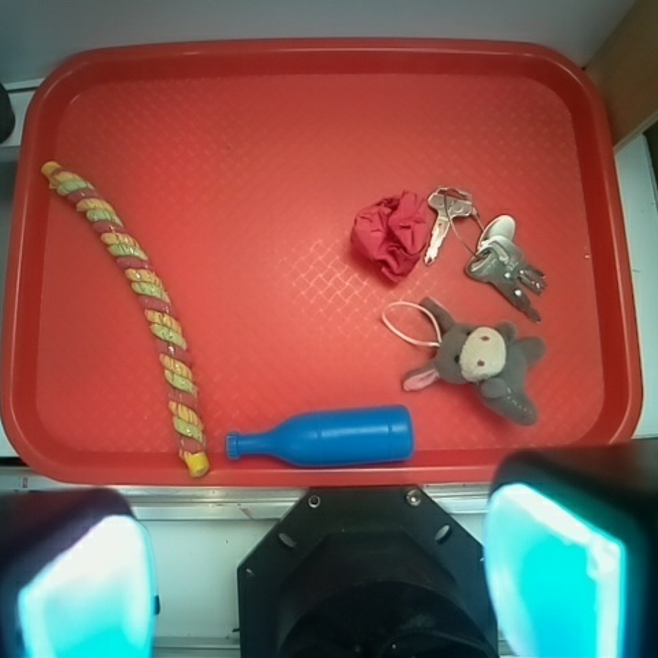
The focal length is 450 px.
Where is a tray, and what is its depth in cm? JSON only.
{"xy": [320, 50], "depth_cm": 30.1}
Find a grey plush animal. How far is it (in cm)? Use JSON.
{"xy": [483, 361], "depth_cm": 26.6}
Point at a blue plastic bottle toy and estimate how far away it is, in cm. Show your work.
Location: (325, 435)
Endpoints: (226, 448), (413, 432)
Size in pixels = √((413 - 226)² + (448 - 432)²) = 188 px
Actual size ≈ 10.8 cm
Distance = focal length × actual size / size in pixels = 450 × 10.8 / 188 = 25.9 cm
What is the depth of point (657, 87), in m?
0.260
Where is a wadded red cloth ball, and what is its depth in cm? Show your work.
Location: (394, 233)
Endpoints: (368, 262), (420, 196)
Size in pixels = √((420 - 368)² + (262 - 196)²) = 84 px
Actual size ≈ 4.7 cm
Distance = focal length × actual size / size in pixels = 450 × 4.7 / 84 = 25.2 cm
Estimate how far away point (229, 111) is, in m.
0.306
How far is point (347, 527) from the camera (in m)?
0.258
